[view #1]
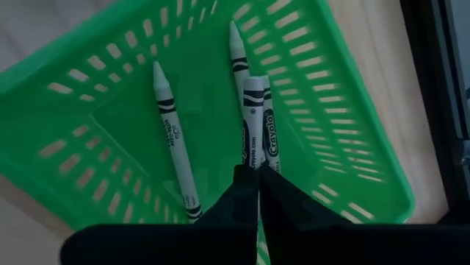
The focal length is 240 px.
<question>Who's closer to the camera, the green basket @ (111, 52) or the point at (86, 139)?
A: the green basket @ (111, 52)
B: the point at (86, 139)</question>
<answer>A</answer>
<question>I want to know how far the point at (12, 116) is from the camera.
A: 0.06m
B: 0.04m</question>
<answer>A</answer>
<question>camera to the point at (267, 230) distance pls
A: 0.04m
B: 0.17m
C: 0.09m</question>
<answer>C</answer>
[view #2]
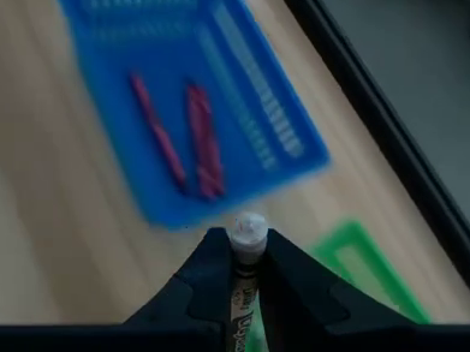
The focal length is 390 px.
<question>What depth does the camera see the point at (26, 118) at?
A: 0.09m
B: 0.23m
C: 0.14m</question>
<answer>B</answer>
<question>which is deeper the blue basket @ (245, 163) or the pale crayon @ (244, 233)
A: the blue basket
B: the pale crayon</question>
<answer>A</answer>
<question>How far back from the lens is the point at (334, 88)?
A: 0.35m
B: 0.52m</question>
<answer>A</answer>
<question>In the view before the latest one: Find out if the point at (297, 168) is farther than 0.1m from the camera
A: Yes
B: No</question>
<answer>A</answer>
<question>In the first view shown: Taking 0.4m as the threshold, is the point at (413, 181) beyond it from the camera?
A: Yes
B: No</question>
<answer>B</answer>
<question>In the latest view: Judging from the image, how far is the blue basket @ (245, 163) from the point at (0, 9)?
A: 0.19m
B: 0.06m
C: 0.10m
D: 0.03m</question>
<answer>A</answer>
